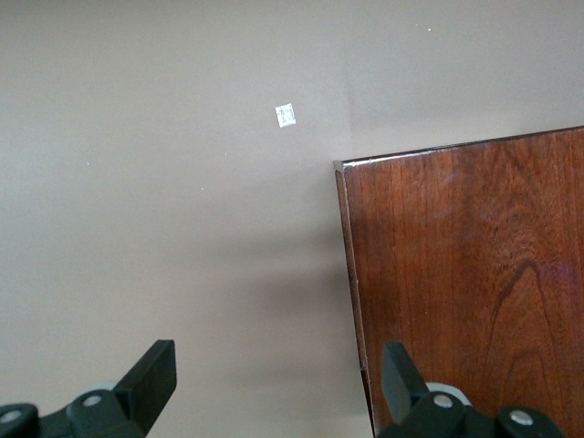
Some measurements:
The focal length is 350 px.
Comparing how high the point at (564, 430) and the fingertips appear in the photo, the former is lower.
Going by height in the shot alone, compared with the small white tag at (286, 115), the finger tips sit lower.
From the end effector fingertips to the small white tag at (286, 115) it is 413 millimeters.
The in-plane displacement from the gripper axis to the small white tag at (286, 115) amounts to 3 millimeters left and 187 millimeters up.
